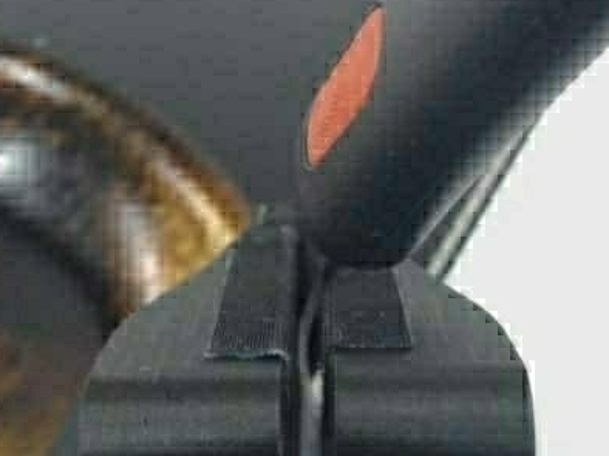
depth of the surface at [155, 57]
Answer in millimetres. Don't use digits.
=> Three hundred sixty-six millimetres
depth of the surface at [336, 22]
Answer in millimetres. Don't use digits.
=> Three hundred eighty-six millimetres
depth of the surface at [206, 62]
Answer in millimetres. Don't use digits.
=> Three hundred sixty-five millimetres
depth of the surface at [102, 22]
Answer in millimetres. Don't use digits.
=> Three hundred seventy-nine millimetres
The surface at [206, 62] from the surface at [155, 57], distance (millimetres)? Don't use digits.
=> Nineteen millimetres
